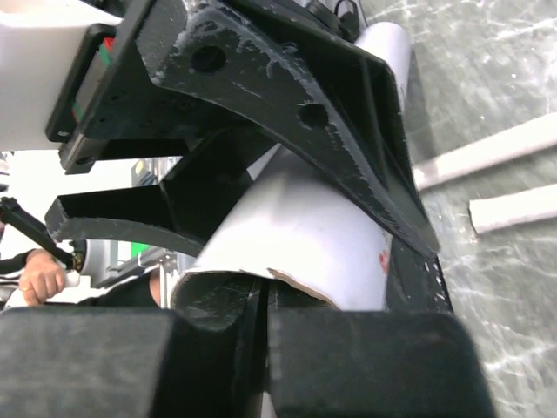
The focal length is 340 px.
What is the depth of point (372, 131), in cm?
12.2
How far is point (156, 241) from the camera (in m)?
0.147
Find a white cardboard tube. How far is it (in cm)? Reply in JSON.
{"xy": [533, 205], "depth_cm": 27.4}
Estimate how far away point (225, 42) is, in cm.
7.1
